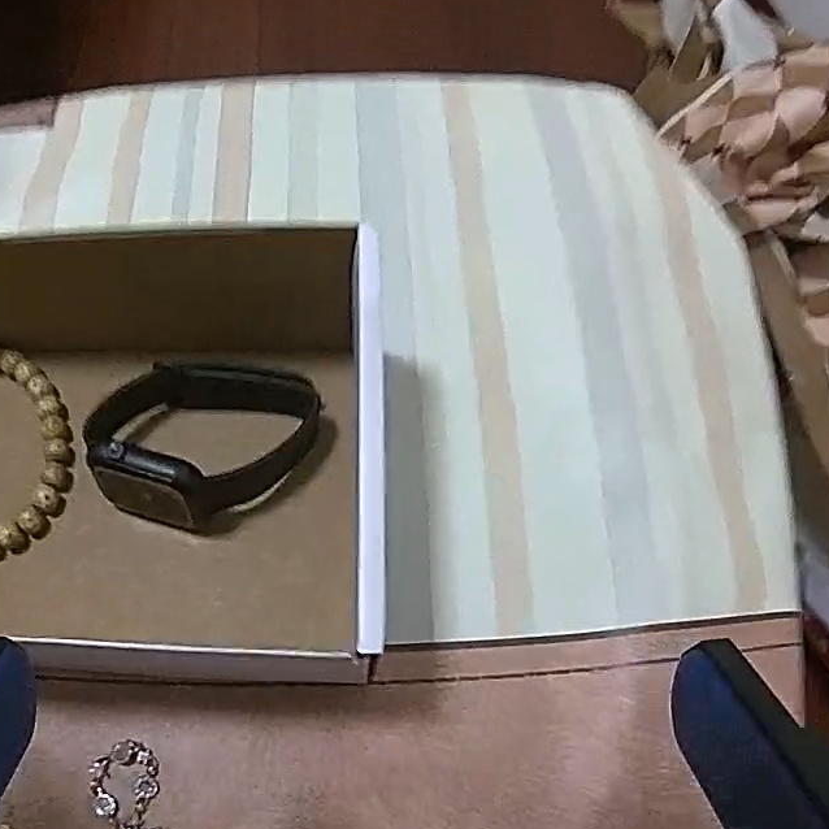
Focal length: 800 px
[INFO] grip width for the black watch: 7 cm
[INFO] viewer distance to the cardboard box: 24 cm
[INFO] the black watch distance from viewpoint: 23 cm
